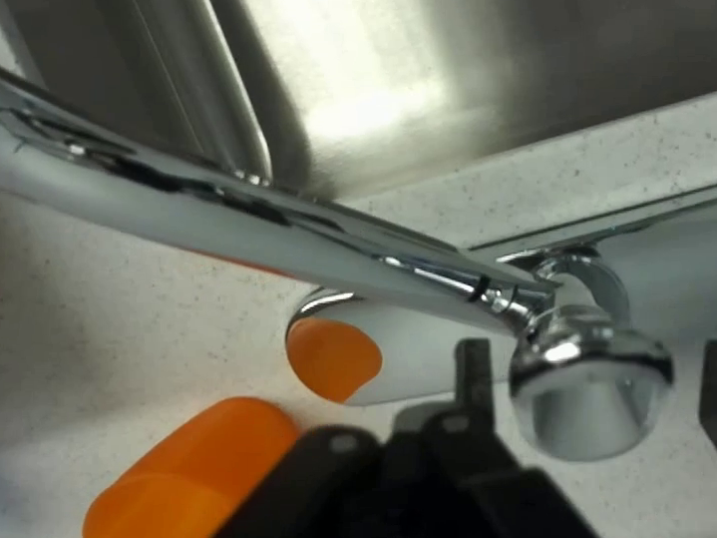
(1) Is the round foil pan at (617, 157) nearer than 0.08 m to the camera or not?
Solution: I can't answer that: there isn't a round foil pan in the photo.
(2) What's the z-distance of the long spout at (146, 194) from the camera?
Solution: 0.187 m
